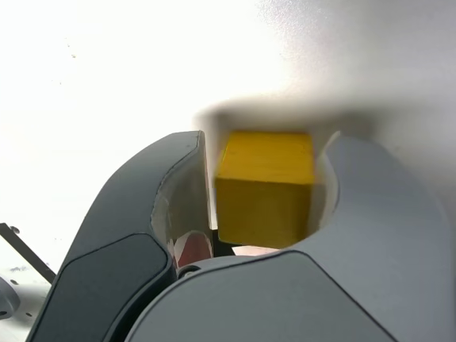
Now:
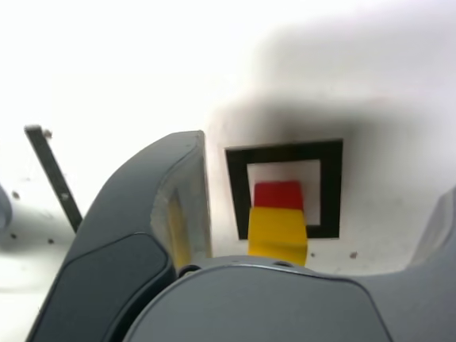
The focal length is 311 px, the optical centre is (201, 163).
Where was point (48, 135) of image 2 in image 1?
[16, 230]
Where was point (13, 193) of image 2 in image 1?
[11, 280]
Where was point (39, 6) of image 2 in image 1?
out of view
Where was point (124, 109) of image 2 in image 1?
[71, 199]
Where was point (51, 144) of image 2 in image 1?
[21, 237]
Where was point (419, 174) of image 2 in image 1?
out of view
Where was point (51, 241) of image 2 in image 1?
hidden
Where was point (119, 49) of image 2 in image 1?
[39, 141]
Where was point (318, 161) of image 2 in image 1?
hidden
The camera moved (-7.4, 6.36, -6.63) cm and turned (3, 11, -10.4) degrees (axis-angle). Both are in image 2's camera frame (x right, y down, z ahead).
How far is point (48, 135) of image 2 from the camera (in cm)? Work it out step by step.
In image 1: (16, 230)
Lens distortion: small
Corrected for the turn = (16, 230) rotated by (-3, -11, 10.4) degrees = (-92, 213)
Shift in x = -92 - 48 = -140 px
Pixels from centre = -92 - 201 = -293 px
Depth = (focal length × move right - pixels from centre × move ahead) / shift = (311 × (-7.4) - (-293) × (-6.63)) / (-140) = (-2301.4 - 1942.59) / (-140) = -4243.99 / (-140) = 30.3 cm
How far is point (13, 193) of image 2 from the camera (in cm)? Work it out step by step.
In image 1: (11, 280)
Lens distortion: small
Corrected for the turn = (11, 280) rotated by (-3, -11, 10.4) degrees = (-113, 271)
Shift in x = -113 - 13 = -126 px
Pixels from centre = -113 - 201 = -314 px
Depth = (focal length × move right - pixels from centre × move ahead) / shift = (311 × (-7.4) - (-314) × (-6.63)) / (-126) = (-2301.4 - 2081.82) / (-126) = -4383.22 / (-126) = 34.8 cm
